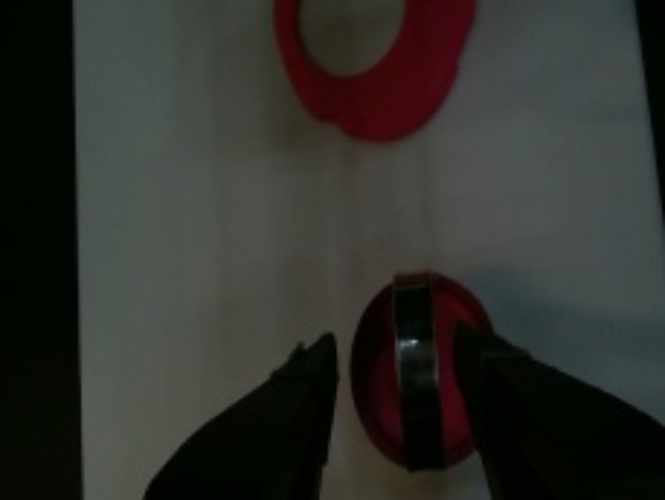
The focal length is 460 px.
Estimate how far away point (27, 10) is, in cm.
24.1
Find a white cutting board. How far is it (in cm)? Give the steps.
Position in the image: (225, 228)
Endpoints: (79, 260), (663, 248)
Size in pixels = sqrt((663 - 79)^2 + (260 - 248)^2) = 584 px
Actual size ≈ 27.2 cm
Depth = focal length * actual size / size in pixels = 460 * 27.2 / 584 = 21.4 cm
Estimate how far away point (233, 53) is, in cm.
22.3
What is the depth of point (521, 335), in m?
0.196
